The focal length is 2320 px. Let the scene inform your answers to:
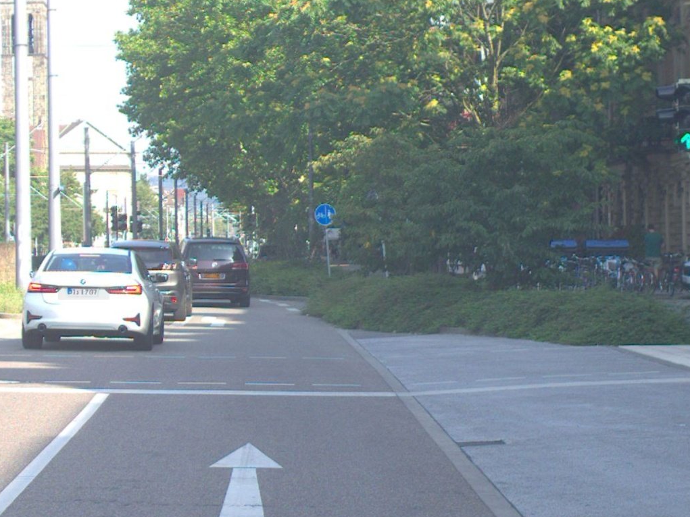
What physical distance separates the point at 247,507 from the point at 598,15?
59.6 m

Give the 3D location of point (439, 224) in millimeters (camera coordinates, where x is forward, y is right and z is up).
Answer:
(40346, 1645, 584)

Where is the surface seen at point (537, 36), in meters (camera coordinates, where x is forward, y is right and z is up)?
(66.86, 5.51, 6.33)

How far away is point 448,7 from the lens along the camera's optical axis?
65950 mm

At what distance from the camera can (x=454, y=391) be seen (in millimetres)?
22913

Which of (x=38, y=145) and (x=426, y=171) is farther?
(x=38, y=145)

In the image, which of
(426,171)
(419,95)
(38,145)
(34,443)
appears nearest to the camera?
(34,443)

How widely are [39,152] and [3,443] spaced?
31790 mm

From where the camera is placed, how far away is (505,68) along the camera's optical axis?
68723 mm

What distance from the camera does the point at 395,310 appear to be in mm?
40559

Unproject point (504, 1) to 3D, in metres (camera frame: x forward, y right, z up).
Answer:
(69.45, 4.74, 7.61)

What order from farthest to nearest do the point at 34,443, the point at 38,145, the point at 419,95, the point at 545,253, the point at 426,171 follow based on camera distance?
the point at 419,95, the point at 38,145, the point at 426,171, the point at 545,253, the point at 34,443

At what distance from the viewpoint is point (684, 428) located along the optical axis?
17.8m

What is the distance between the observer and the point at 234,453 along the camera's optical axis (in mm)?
16486

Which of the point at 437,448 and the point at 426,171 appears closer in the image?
the point at 437,448

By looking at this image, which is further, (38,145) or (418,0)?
(418,0)

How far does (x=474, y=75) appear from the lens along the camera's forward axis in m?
69.5

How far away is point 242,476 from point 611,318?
1700cm

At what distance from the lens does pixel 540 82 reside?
7558 centimetres

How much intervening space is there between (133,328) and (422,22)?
3760 cm

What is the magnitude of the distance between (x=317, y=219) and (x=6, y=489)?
54208 millimetres

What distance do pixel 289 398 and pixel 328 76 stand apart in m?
47.2

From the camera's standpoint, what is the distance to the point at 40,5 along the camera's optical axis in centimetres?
4842
